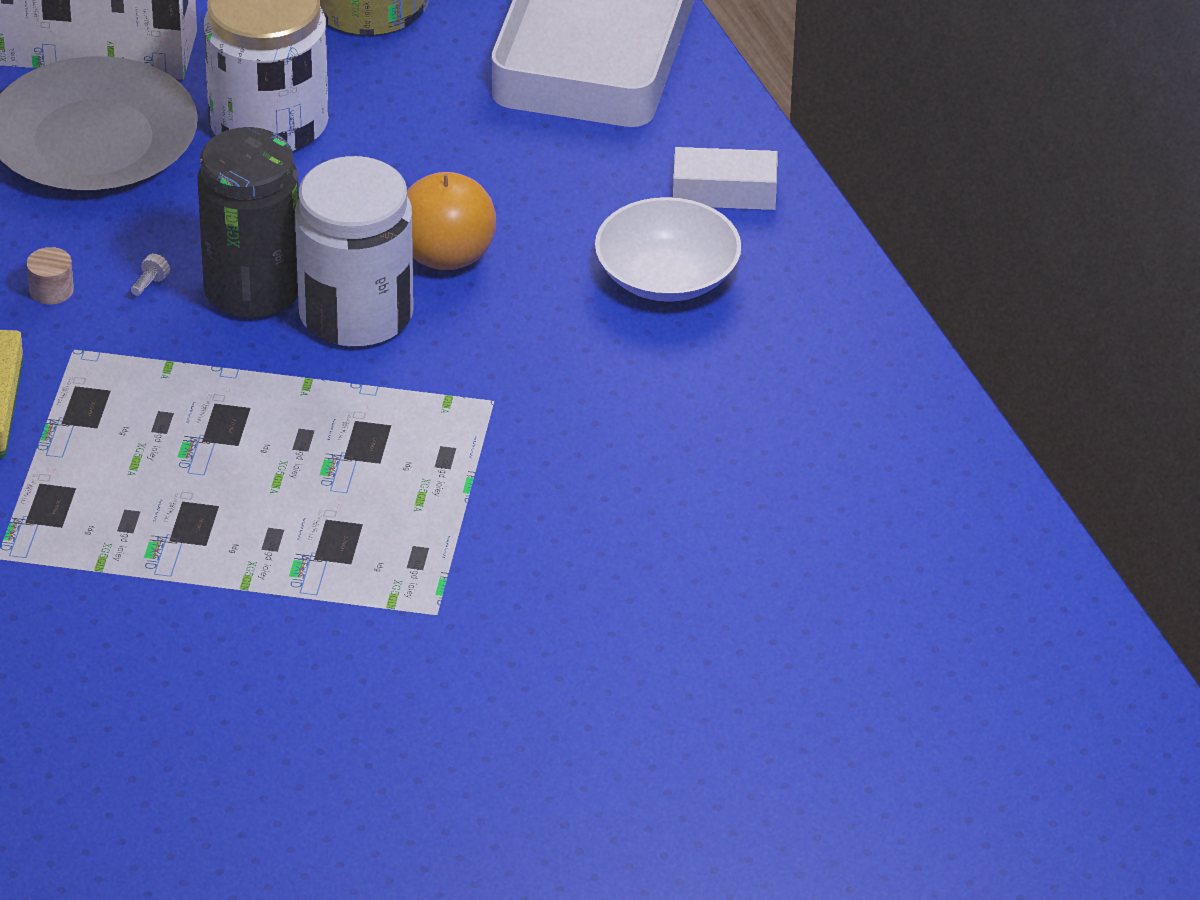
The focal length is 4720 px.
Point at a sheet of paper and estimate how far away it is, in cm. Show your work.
Position in the image: (250, 482)
Edges: (35, 453), (465, 508)
Span in pixels = sqrt((465 - 35)**2 + (508 - 453)**2) = 434 px
Real span ~ 29.6 cm
Depth = focal length * real span / span in pixels = 4720 * 29.6 / 434 = 321.9 cm
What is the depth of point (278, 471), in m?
3.190
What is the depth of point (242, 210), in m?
3.228
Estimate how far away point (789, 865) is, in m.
2.940
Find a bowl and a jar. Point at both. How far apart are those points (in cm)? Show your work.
Bowl: at (668, 248), depth ~ 335.7 cm
Jar: at (354, 251), depth ~ 321.5 cm
Offset across the image ~ 21.6 cm
Depth offset = 335.7 - 321.5 = 14.2 cm
Straight-line distance = sqrt(offset across the image**2 + depth offset**2) = sqrt(21.6**2 + 14.2**2) = 25.8 cm
